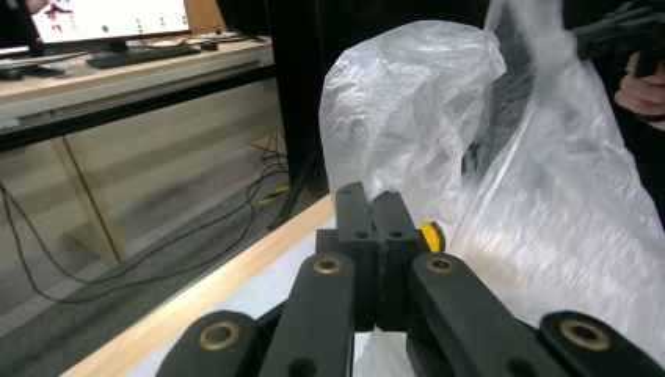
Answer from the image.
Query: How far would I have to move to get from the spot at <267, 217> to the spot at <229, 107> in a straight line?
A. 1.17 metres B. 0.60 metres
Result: B. 0.60 metres
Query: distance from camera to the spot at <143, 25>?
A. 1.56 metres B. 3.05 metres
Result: A. 1.56 metres
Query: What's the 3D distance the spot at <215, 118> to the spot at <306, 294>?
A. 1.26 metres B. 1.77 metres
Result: B. 1.77 metres
